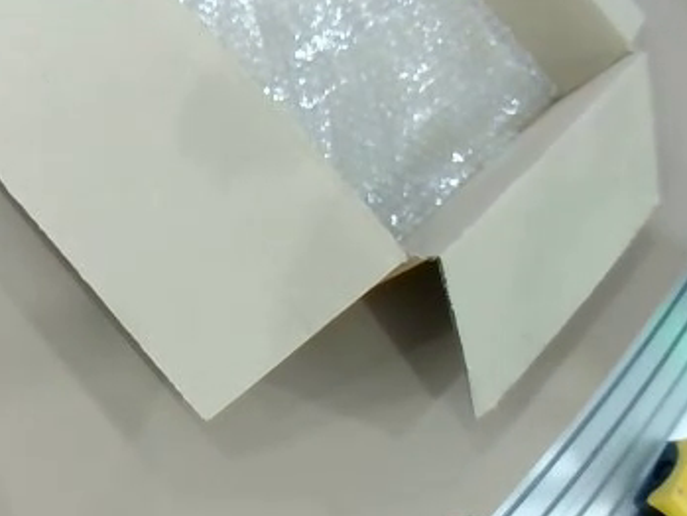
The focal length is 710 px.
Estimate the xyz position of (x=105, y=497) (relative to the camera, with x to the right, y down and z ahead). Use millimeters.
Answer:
(-126, 127, 350)

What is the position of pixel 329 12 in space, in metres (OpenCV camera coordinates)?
(-0.005, -0.167, 0.470)

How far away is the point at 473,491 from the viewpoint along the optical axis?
43.2 centimetres

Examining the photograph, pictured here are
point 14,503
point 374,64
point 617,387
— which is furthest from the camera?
point 617,387

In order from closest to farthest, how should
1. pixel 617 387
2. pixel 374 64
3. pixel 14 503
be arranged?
pixel 14 503
pixel 374 64
pixel 617 387

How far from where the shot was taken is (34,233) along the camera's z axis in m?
0.372

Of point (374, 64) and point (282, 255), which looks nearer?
point (282, 255)

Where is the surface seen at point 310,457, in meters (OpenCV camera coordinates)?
(-0.018, 0.114, 0.399)

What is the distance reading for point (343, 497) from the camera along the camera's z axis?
400 millimetres

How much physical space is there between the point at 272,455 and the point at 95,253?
151 millimetres

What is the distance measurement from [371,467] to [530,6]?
1.119 feet

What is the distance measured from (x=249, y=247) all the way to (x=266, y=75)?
0.151m

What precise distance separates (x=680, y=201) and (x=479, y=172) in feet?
0.757

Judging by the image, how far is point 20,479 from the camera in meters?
0.336

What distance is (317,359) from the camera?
1.363 ft

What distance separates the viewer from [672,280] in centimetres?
54.8

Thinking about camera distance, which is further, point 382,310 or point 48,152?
point 382,310

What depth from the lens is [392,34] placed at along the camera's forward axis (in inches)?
18.99

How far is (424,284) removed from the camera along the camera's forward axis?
1.493 ft

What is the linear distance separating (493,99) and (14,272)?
0.339m

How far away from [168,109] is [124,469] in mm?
191

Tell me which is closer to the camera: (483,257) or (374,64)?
(483,257)

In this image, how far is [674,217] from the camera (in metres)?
0.567
